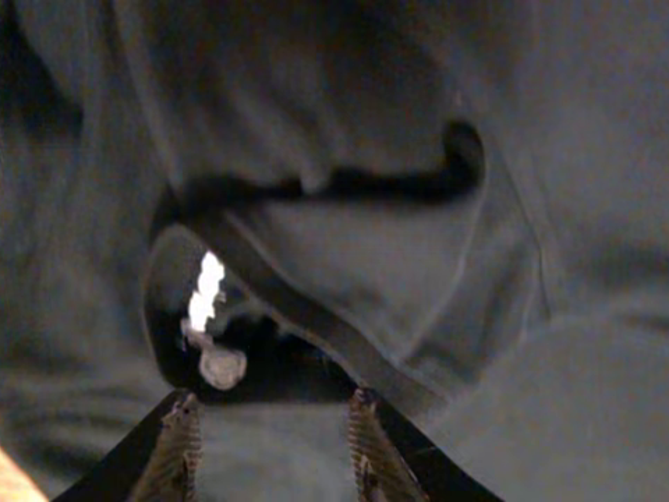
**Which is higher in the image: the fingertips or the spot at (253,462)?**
The fingertips.

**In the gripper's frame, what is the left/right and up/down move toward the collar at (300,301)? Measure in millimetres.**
Right 10 mm, down 20 mm.

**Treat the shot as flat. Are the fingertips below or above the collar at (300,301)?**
Below.

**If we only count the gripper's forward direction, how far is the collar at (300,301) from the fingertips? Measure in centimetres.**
7.5 cm.

